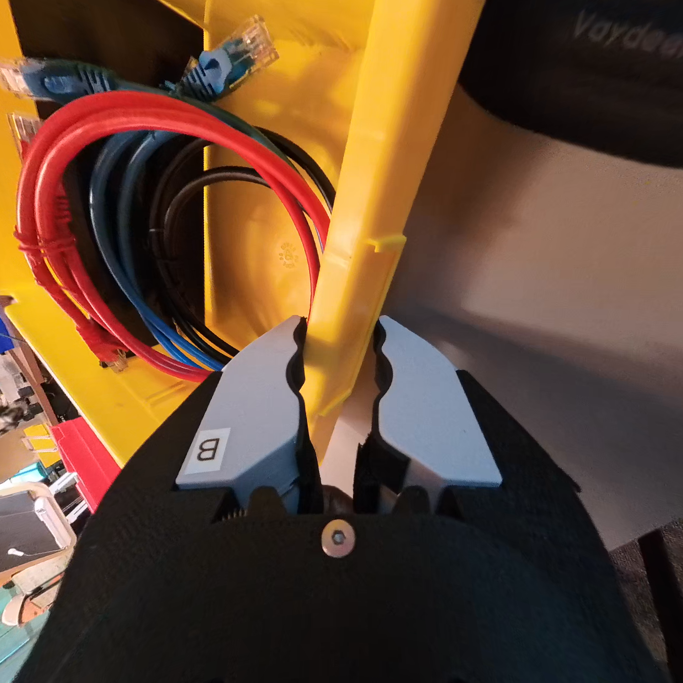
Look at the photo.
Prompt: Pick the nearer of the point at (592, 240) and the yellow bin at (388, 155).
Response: The yellow bin at (388, 155) is closest.

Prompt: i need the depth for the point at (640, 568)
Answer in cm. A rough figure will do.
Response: That's 59 centimeters.

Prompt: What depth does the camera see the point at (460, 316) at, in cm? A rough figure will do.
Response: About 13 centimeters from the camera.

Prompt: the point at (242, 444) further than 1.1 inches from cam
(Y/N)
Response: Y

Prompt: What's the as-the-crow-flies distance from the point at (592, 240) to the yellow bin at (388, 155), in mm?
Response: That's roughly 74 millimeters.

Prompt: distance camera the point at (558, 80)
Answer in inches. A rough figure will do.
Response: 3 inches.

